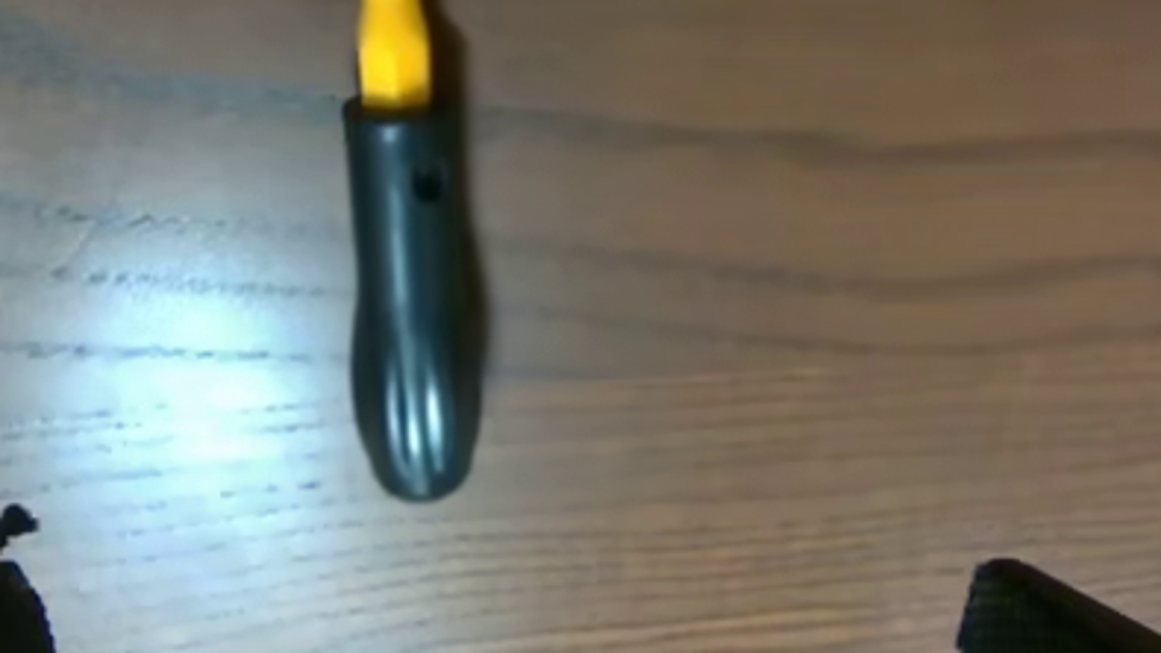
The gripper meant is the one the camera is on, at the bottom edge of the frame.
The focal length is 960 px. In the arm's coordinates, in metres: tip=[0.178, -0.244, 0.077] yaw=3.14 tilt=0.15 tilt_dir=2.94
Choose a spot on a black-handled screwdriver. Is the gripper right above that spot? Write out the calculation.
Black-handled screwdriver: at (407, 325)
Spot straight below the gripper: (433, 305)
Gap right in the image ≈ -0.004 m
Gap up in the image ≈ -0.003 m
Image right, in the arm's axes = (cos(yaw), sin(yaw)) = (cos(3.14), sin(3.14)) = (-1.000, 0.002)
Image up, in the arm's axes = (-sin(yaw), cos(yaw)) = (-0.002, -1.000)
Move = gap right · image right + gap up · image up = -0.004 · (-1.000, 0.002) + (-0.003) · (-0.002, -1.000) = (0.004, 0.003) m
Target = tip + move = (0.178, -0.244) + (0.004, 0.003) = (0.182, -0.241) m
Distance to move = √(0.004² + 0.003²) = 0.005 m
Lined up (within 0.02 m)? 0.005 < 0.02, so yes
